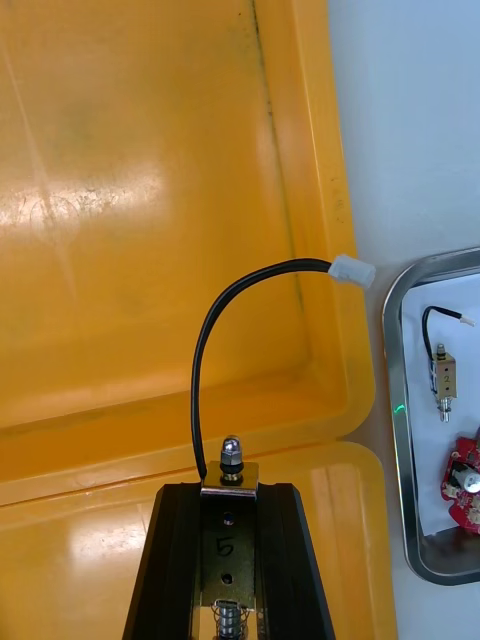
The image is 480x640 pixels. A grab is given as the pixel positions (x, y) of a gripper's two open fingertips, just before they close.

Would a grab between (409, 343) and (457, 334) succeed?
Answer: No

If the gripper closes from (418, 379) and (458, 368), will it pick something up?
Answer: Yes

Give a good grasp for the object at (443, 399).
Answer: [[414, 385], [460, 374]]

